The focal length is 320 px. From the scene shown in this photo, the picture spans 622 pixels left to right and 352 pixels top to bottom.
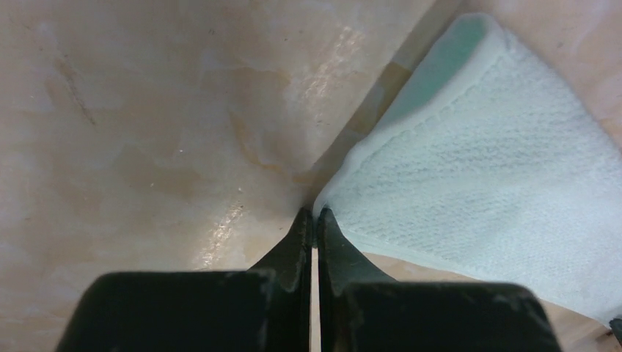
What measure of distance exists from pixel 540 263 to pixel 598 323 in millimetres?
298

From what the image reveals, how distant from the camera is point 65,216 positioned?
0.121m

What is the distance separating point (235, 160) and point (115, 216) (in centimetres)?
5.4

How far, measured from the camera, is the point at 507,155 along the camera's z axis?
0.529 feet

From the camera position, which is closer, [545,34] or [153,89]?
[153,89]

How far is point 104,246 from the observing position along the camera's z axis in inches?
5.29

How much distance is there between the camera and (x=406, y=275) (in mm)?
215

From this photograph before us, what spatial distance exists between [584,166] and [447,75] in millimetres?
125

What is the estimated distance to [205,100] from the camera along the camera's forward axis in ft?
0.349

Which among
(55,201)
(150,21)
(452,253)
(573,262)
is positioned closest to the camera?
(150,21)

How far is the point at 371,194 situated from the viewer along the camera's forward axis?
156mm

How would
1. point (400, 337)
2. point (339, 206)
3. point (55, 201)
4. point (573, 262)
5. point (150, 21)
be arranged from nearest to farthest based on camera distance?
point (400, 337) < point (150, 21) < point (55, 201) < point (339, 206) < point (573, 262)

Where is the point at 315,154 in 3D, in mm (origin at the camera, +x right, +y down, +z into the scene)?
(0, -9, 132)

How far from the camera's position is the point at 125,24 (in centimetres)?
8.7

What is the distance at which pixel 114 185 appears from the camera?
118mm

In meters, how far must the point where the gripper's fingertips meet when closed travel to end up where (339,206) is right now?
0.013

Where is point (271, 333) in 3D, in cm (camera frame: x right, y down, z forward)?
(-0.5, 1.7, 3.3)

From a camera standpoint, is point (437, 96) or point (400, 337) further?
point (437, 96)

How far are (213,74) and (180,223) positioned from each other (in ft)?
0.226

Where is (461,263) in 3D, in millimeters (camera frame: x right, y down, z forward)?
(101, 61, 219)

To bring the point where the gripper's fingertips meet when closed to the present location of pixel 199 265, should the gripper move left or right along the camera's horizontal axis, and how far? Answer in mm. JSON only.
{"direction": "left", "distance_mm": 58}

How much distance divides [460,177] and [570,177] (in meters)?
0.078

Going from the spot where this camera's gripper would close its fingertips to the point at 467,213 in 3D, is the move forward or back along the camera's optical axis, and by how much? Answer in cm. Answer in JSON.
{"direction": "forward", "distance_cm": 3.6}

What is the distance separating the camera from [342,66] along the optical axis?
111mm

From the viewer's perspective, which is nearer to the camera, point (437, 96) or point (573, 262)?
point (437, 96)

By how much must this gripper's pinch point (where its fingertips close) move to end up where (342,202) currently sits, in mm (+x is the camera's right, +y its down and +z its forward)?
(13, -7, 4)

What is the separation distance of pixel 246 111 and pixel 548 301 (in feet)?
1.182
